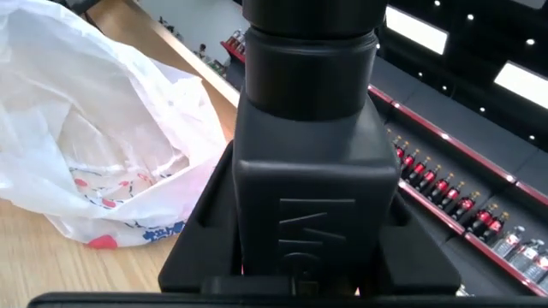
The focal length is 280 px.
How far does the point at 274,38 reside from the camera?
0.208 feet

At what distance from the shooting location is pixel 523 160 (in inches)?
69.37

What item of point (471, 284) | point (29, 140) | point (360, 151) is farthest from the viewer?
point (471, 284)

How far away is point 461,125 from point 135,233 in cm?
221.6

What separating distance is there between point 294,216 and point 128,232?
0.266 m

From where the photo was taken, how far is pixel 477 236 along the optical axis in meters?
1.596

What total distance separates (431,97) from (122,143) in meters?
2.211

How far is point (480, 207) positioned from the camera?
5.465 ft

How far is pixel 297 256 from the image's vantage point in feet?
0.252

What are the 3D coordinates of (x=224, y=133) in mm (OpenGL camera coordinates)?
(-86, 38, -497)

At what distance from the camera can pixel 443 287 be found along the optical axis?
6.7 cm

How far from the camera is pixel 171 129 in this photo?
0.392 m

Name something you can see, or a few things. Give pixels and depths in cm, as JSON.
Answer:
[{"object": "black container", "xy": [308, 162], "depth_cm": 6.1}, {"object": "shopping bag", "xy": [94, 145], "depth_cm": 38.5}]

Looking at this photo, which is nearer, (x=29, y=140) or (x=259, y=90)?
(x=259, y=90)

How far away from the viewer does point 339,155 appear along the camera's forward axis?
0.063 m

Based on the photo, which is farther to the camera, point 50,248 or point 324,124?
point 50,248

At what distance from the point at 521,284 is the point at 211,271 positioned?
2.103 meters

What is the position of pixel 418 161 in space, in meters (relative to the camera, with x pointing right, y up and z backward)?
(0.964, -0.046, -1.855)
